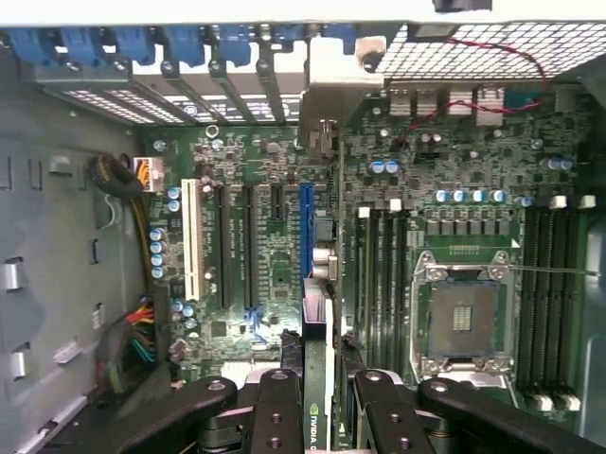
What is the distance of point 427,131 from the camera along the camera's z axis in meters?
0.263

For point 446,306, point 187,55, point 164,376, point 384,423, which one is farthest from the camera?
point 446,306

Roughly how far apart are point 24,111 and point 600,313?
36.7 cm

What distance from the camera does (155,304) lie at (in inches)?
10.08

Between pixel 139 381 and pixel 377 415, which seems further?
pixel 139 381

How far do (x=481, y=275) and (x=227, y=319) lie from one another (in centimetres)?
19.1

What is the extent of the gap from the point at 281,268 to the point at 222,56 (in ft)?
0.521

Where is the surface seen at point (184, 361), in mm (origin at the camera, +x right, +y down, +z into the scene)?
(-90, 99, 282)

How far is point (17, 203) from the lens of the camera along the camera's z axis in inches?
6.25

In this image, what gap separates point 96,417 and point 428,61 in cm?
25.3

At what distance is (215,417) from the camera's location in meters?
0.093

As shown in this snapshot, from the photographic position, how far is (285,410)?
0.089m

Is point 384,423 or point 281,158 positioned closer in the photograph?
point 384,423

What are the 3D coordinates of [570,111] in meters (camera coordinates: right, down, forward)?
(0.175, -0.078, 0.240)

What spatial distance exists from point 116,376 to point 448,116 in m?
0.260

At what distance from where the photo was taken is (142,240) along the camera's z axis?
269 millimetres

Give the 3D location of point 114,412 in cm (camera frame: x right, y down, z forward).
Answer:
(-9.9, 9.6, 19.4)

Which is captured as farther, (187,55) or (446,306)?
(446,306)

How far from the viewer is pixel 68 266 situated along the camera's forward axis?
193 mm

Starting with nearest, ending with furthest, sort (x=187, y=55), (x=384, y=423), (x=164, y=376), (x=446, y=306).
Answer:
(x=384, y=423), (x=187, y=55), (x=164, y=376), (x=446, y=306)

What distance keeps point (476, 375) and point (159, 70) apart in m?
0.284

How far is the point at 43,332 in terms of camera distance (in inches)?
6.82

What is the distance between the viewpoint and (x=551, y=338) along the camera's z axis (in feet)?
0.899
